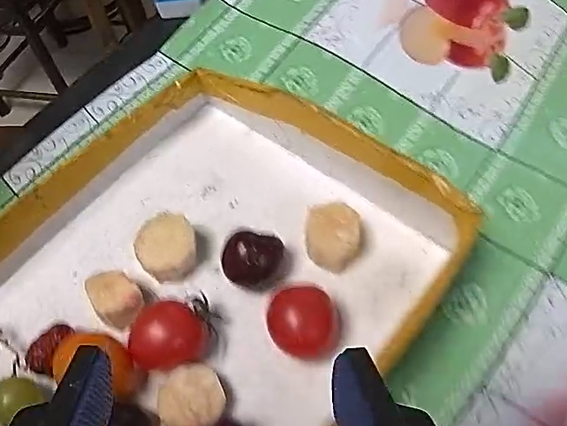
Query: Does the dark cherry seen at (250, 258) span less than 2.1 inches in width?
Result: Yep.
Query: Does the smooth red tomato-like fruit seen at (299, 310) measure under 3 inches across?
Result: Yep.
Query: Camera directions only: what left/right, up/down and forward/back move takes the smooth red tomato-like fruit seen at (299, 310) to the dark cherry seen at (250, 258)? A rough figure will do.
Result: Left 1 inch, up 1 inch, forward 1 inch.
